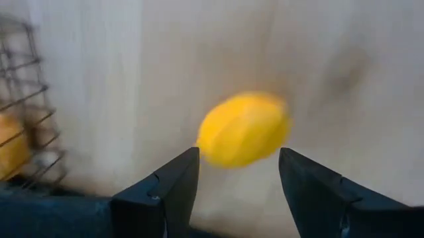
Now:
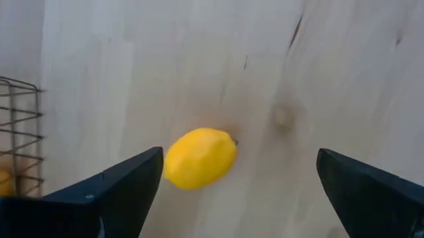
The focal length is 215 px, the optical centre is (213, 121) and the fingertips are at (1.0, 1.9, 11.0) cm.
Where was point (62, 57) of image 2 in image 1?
out of view
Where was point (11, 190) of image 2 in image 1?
[29, 142]
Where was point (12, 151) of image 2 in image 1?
[21, 102]
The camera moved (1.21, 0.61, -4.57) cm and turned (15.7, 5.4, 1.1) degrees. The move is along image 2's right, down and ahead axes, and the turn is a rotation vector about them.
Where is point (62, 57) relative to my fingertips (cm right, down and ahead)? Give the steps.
Match in image 1: out of view, so can't triangulate
Depth ≈ 20.9 cm
Right of the camera ≈ -14.9 cm
Down from the camera ≈ -6.3 cm
Offset = (right, down, depth) − fingertips = (-14.9, -6.3, 20.9) − (1.0, 1.9, 11.0) = (-15.9, -8.2, 9.9) cm
Is that point where the fingertips would close? no
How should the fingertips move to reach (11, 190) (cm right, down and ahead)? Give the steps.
Match in image 1: (29, 142)
Lens distortion: small
With the camera's turn undone = (29, 142) rotated by (-15.7, -5.4, -1.1) degrees = (-24, 215)
Shift in x = -24 − 11 = -35 px
Pixels from centre = -24 − 213 = -237 px
Depth = (focal length × move right − pixels from centre × move ahead) ÷ shift = (215 × 1.21 − (-237) × (-4.57)) ÷ (-35) = (260.15 − 1083.09) ÷ (-35) = -822.94 ÷ (-35) = 23.5 cm
Right of the camera ≈ -22.4 cm
Down from the camera ≈ 7.6 cm
Offset = (right, down, depth) − fingertips = (-22.4, 7.6, 23.5) − (1.0, 1.9, 11.0) = (-23.4, 5.7, 12.5) cm
Is that point where the fingertips would close? no
